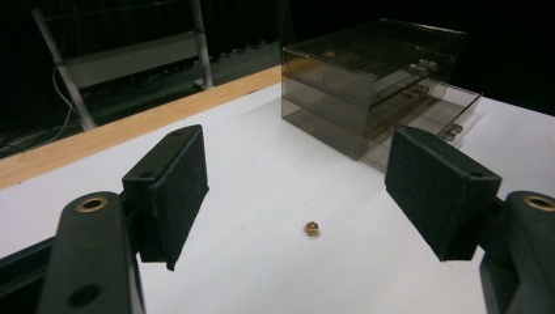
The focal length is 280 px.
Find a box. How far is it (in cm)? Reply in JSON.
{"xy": [367, 73], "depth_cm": 28.1}
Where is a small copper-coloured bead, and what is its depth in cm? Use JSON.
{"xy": [310, 228], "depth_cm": 25.7}
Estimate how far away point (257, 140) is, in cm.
37.2
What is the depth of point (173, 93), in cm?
196.1
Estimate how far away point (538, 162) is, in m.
0.33
